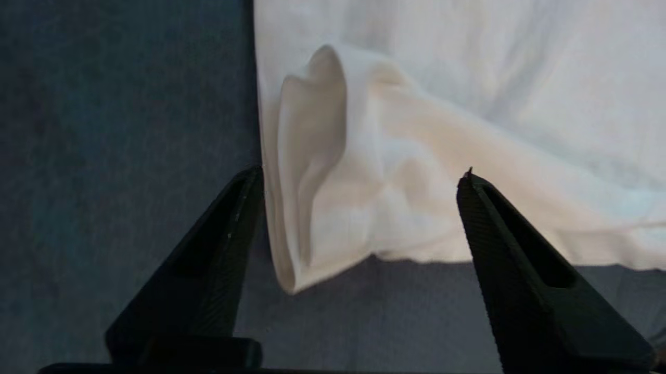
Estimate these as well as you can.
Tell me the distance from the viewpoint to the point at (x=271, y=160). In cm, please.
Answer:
It's 14 centimetres away.
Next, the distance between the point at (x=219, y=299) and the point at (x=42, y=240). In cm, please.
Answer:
They're about 9 centimetres apart.
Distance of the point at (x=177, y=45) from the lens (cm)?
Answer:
Maybe 12 centimetres.
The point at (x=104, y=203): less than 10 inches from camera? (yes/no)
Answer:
yes
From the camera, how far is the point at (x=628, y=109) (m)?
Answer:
It's about 0.25 metres away.
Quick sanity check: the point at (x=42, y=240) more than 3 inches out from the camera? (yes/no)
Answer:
yes
